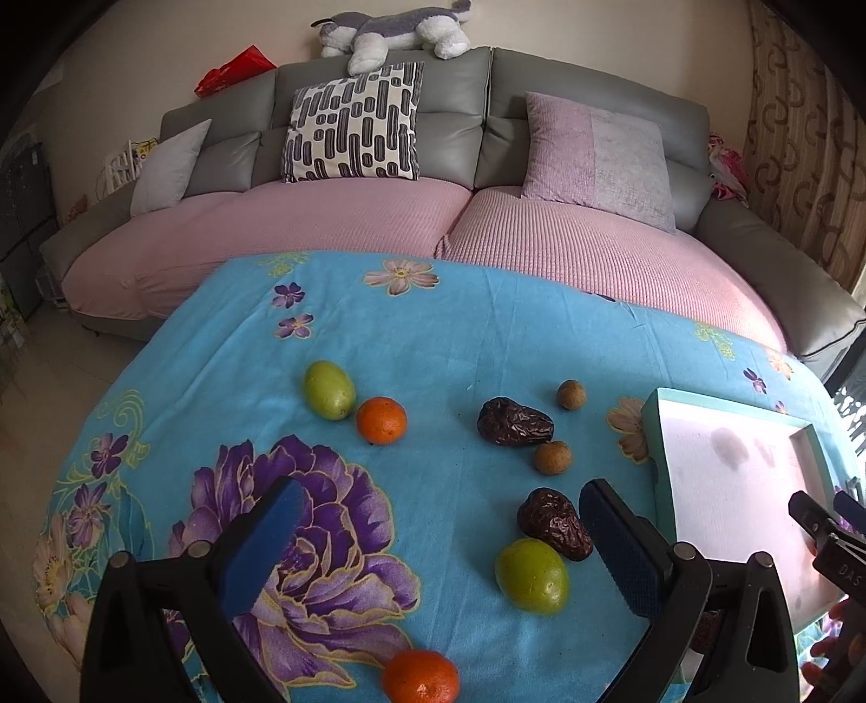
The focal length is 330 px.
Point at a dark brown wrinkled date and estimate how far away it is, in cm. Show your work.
Location: (506, 423)
Edges: (507, 446), (523, 406)
Size in the image = √((523 - 507)² + (446 - 406)²) = 43 px
True size ≈ 3.0 cm
Depth = focal length · true size / size in the image = 330 · 3.0 / 43 = 23.0 cm
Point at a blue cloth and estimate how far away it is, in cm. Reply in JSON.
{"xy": [389, 559], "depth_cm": 17.3}
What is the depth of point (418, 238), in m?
0.508
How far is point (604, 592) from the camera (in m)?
0.157
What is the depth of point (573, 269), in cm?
43.9
